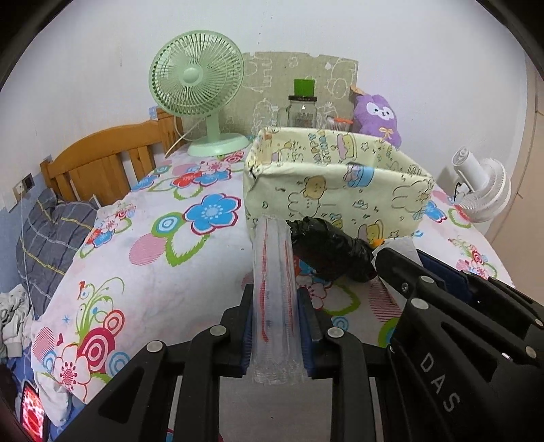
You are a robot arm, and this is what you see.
> How far back from the lens is pixel <103, 168>?
A) 24.1 inches
B) 12.7 inches
A
> Need the farther of pixel <350, 209> and pixel <235, 116> from the camera.
A) pixel <235, 116>
B) pixel <350, 209>
A
> Let me know whether pixel <311, 197> is farther from the camera than 11 inches.
A) No
B) Yes
A
